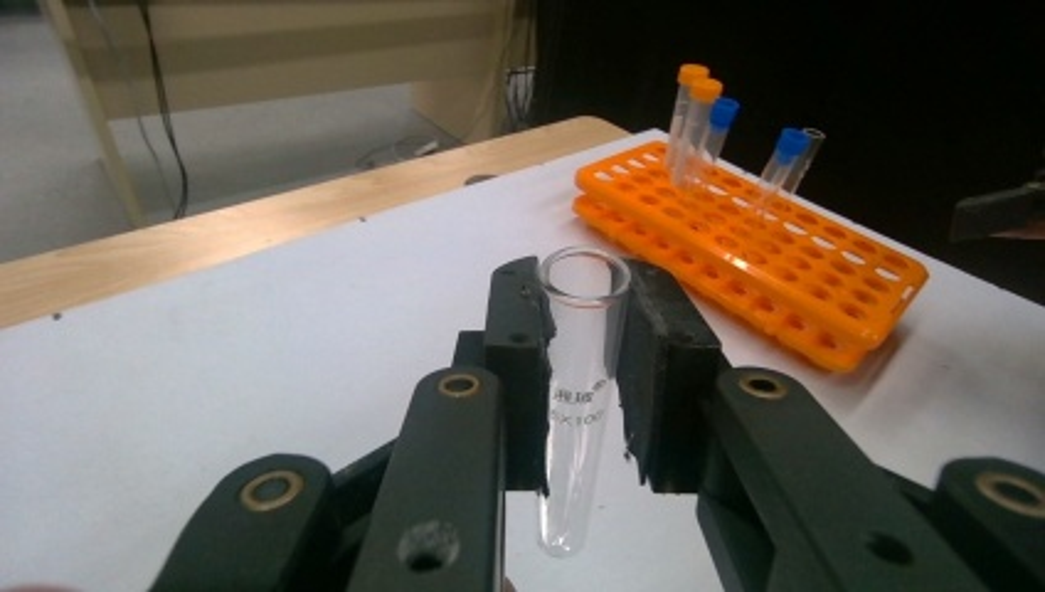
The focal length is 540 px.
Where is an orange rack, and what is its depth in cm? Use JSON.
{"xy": [807, 277], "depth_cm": 34.8}
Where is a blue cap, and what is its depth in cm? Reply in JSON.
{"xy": [723, 109], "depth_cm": 35.1}
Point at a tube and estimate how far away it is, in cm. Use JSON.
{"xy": [691, 72], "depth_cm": 39.9}
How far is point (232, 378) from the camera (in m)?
0.291
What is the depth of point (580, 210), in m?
0.440
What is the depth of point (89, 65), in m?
1.159
